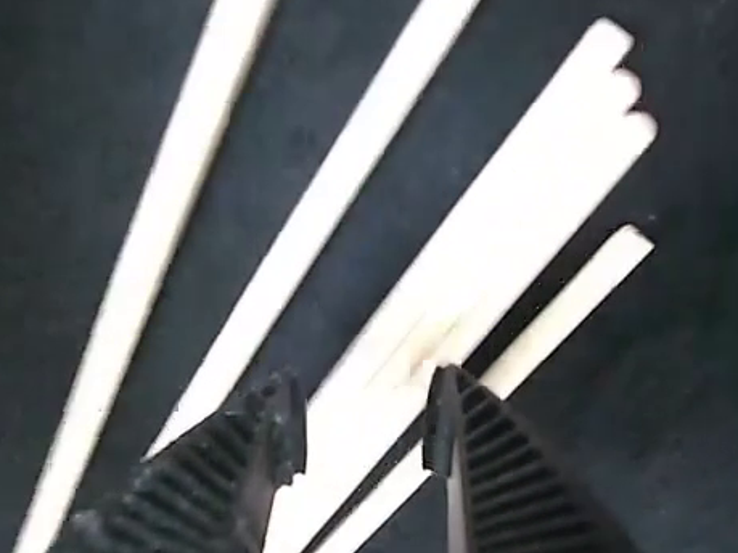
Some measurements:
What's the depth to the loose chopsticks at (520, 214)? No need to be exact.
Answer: 12 centimetres
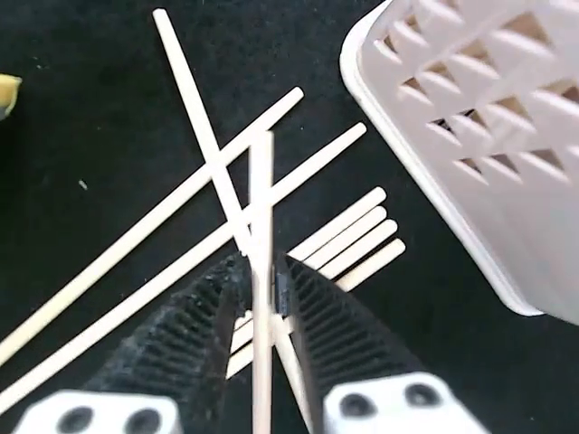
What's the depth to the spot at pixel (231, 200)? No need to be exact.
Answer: 15 centimetres
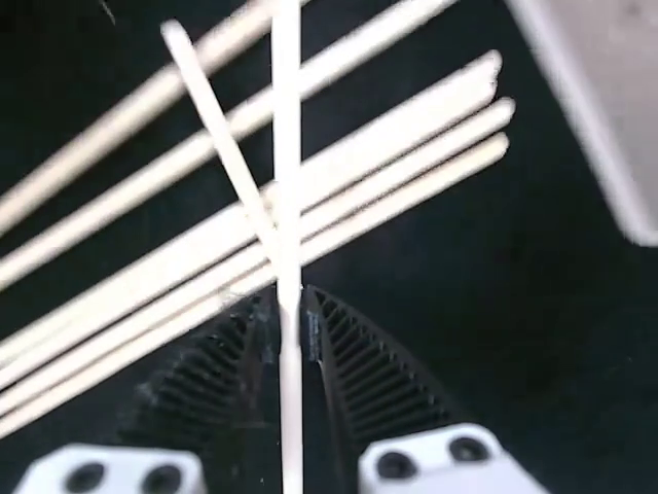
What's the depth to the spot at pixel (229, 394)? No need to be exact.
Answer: 9 centimetres
